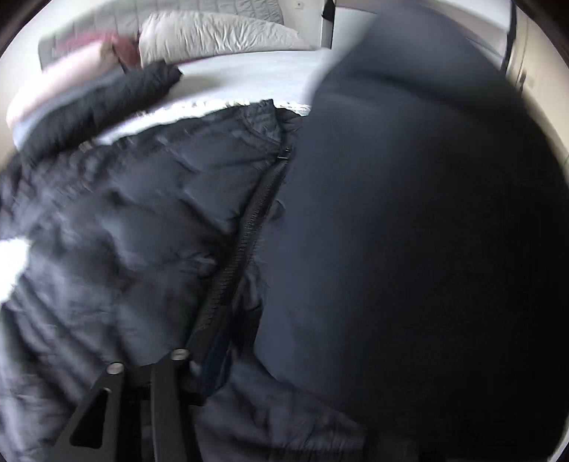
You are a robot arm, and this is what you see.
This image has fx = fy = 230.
In camera coordinates, the surface at x=202, y=192 has a depth of 181 mm.
In camera coordinates, the surface at x=158, y=246 has a depth of 139 mm.
In camera coordinates, the surface at x=170, y=333 has a depth of 107 mm.
In camera coordinates, the surface at x=286, y=147 has a depth of 243 mm.
In camera coordinates, the surface at x=218, y=190 has a depth of 184 mm.
In camera coordinates, the surface at x=158, y=257 has a depth of 135 mm.
The surface at x=170, y=217 is at a depth of 158 mm.
